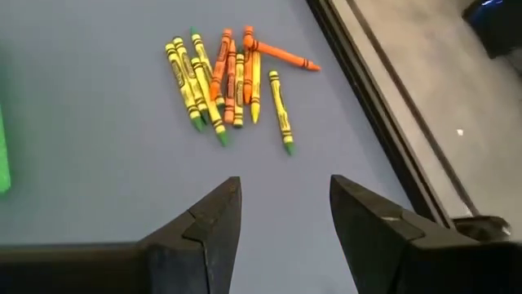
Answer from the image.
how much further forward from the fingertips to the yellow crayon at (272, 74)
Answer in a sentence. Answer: Only counting the approach direction, the yellow crayon at (272, 74) is forward of the fingertip plane by 7.1 inches.
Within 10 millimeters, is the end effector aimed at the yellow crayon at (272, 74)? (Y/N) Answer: N
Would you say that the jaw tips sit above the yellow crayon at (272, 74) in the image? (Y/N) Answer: N.
